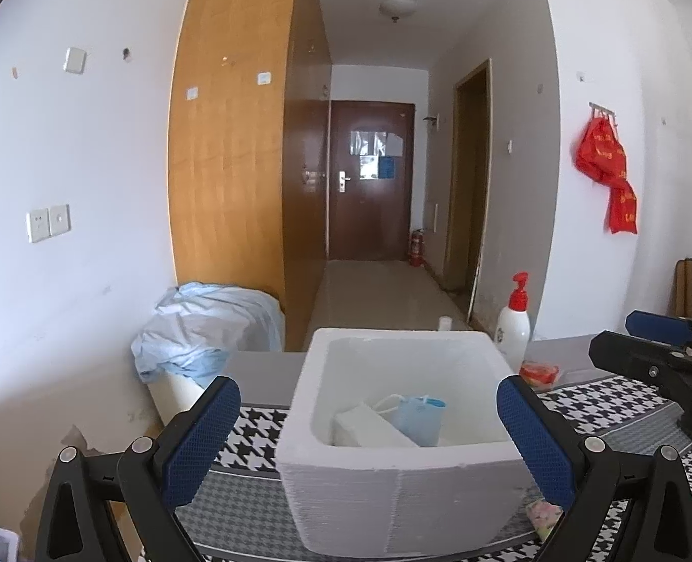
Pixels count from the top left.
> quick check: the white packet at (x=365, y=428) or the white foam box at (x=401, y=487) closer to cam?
white foam box
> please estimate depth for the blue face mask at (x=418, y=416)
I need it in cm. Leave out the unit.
25.9
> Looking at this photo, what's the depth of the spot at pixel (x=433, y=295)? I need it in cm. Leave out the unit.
285.1
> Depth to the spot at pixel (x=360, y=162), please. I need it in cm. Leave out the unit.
360.6
